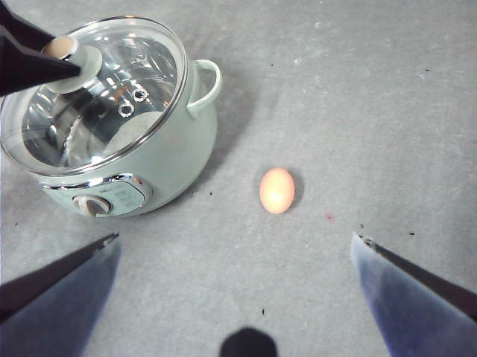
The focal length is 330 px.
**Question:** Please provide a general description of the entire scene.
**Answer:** A pale green pot with a transparent lid stands at the upper left of a speckled grey surface, and a dark object reaches over the lid. A small orange-brown, egg-like object lies to the right of the pot. Blurred parts of the gripper are visible along the lower edge of the photo.

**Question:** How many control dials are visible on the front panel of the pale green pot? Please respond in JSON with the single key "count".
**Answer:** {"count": 1}

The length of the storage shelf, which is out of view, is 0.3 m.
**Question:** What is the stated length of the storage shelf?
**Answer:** The stated length of the storage shelf is 0.3 m.

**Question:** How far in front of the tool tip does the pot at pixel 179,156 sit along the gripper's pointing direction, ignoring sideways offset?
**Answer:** about 26.0 cm

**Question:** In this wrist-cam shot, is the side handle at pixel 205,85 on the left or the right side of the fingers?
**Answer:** left

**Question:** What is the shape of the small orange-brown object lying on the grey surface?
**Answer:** The object is oval, like an egg.

